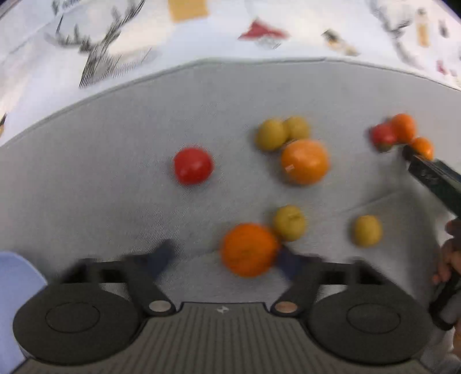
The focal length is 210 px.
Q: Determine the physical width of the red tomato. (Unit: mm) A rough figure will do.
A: 30
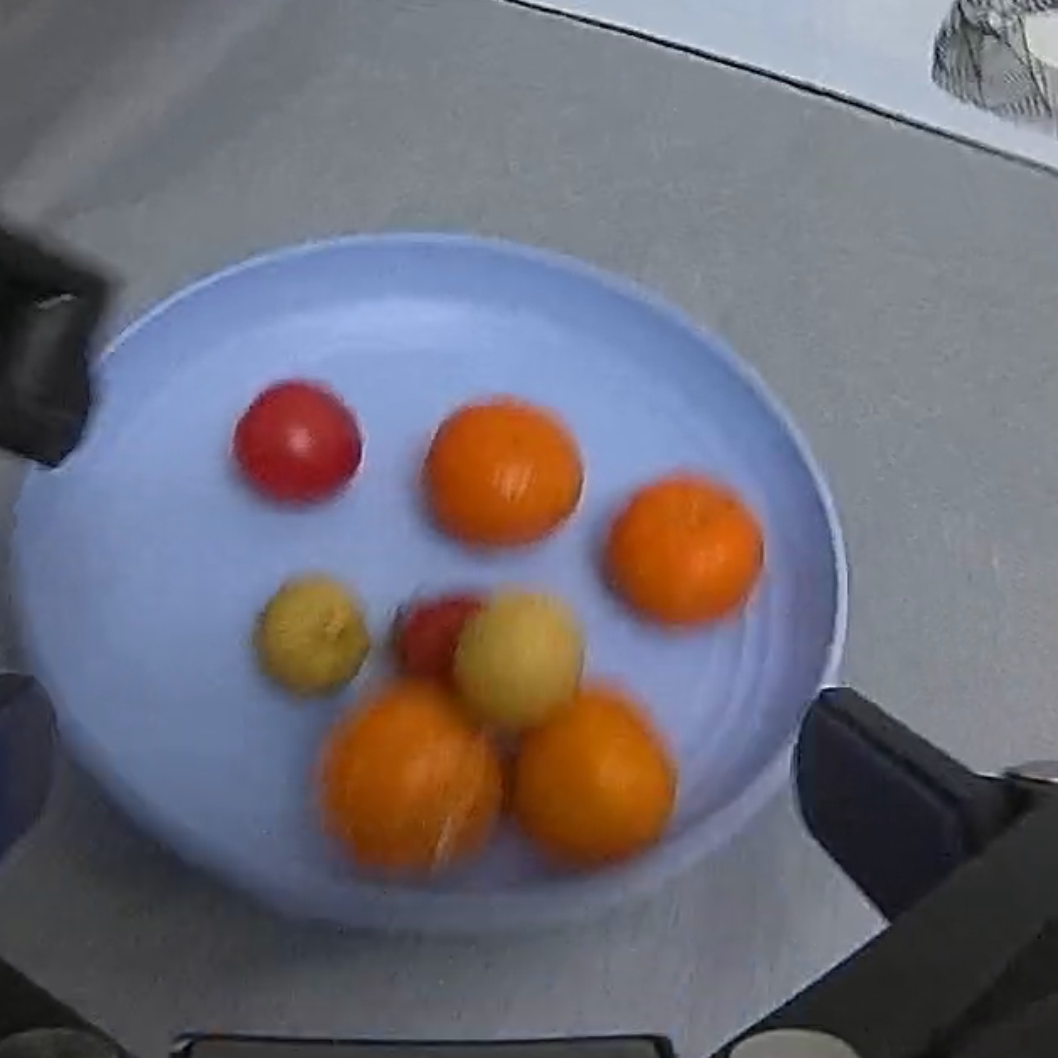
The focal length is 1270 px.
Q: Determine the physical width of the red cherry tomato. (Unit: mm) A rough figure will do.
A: 31
